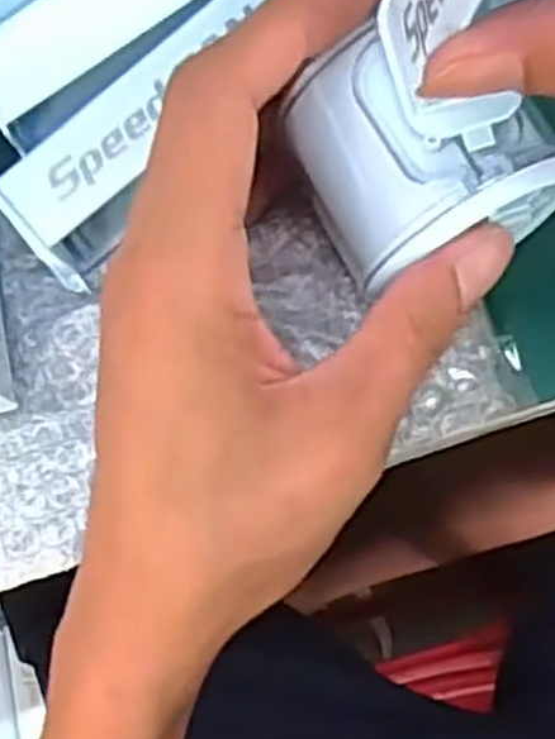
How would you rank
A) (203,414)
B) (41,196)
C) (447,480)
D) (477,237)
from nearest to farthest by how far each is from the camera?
(203,414) < (477,237) < (41,196) < (447,480)

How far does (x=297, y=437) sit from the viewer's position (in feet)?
0.742

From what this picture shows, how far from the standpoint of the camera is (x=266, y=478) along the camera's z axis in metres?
0.224

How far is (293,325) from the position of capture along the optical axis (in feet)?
0.949

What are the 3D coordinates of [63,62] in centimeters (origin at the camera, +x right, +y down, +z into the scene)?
(-6.2, -8.7, 29.1)

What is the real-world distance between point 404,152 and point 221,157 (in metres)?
0.047

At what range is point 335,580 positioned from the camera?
777mm

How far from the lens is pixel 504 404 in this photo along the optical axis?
0.286 metres

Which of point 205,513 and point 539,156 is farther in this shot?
point 539,156

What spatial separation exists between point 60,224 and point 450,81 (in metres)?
0.118

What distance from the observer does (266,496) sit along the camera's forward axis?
8.83 inches

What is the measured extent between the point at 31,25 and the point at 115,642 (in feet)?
0.584

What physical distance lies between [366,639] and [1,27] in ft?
2.537

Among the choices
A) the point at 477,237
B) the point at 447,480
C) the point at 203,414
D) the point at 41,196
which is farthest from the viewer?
the point at 447,480

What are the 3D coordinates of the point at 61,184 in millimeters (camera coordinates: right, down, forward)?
(-61, -51, 278)

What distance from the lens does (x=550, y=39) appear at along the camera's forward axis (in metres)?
0.196

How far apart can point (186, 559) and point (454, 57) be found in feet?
0.390

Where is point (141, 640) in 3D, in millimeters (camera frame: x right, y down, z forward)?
(-33, 66, 230)

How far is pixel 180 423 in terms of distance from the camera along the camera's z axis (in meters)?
0.221

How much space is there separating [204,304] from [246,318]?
0.011 m

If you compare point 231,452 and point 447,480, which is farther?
point 447,480

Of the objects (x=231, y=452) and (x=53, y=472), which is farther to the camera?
(x=53, y=472)

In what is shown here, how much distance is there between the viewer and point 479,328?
292 millimetres
